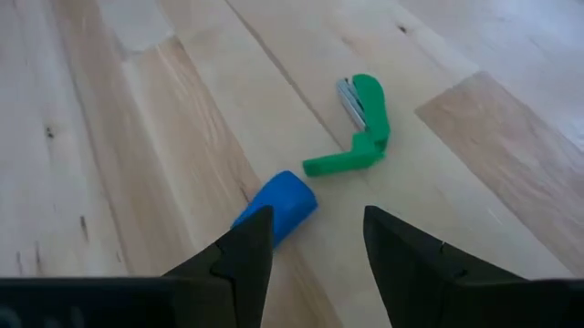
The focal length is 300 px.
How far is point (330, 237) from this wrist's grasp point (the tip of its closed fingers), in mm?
29

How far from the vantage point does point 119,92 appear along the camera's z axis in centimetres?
19.4

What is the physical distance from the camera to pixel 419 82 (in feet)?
0.53

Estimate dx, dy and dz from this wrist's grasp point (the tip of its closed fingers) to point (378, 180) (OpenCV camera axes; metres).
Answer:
(0.031, -0.012, 0.033)

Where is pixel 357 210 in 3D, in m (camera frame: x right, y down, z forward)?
(0.030, 0.021, 0.138)

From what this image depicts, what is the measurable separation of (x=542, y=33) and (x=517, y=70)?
0.102 feet

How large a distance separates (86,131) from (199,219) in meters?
0.10

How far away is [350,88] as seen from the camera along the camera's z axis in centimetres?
15.0

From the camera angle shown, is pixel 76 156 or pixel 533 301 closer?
pixel 533 301

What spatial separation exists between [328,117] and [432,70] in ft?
0.21

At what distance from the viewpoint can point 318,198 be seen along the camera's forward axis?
0.471ft

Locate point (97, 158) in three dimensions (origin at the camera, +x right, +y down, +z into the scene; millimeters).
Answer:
(-117, -5, 174)

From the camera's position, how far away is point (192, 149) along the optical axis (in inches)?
6.54

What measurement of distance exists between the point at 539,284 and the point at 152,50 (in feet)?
0.77

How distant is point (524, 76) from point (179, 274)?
0.18m

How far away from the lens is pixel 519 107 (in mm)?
147

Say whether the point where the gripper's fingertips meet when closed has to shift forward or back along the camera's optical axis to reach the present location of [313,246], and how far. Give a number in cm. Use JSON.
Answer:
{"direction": "forward", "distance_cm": 2.5}

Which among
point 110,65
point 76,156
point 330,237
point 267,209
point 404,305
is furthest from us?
point 110,65

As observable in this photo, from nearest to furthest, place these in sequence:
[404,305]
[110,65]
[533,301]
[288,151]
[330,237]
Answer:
[533,301]
[404,305]
[330,237]
[288,151]
[110,65]

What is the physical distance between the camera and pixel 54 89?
205 mm

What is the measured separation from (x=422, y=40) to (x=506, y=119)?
2.59 inches

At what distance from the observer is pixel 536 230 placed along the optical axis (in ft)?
0.40

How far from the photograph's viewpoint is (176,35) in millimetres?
209

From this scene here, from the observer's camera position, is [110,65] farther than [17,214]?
Yes

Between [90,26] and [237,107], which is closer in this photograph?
[237,107]

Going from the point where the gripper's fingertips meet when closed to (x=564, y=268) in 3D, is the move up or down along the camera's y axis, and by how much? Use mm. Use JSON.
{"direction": "down", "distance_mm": 21}

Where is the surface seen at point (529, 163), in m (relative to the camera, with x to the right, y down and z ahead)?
(0.109, -0.001, 0.135)
